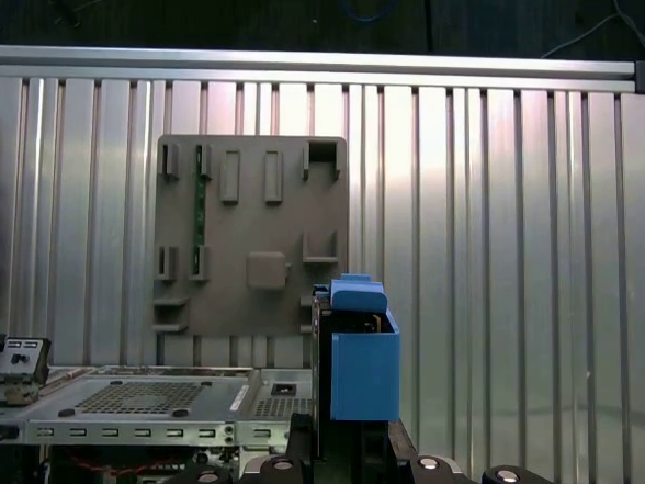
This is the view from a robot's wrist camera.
[INFO] estimated depth of the surface at (11,223): 0.466 m.
[INFO] further back: the surface at (488,42) or the surface at (624,353): The surface at (488,42).
[INFO] foreground pick, the surface at (326,431) vs the surface at (495,31): The surface at (326,431).
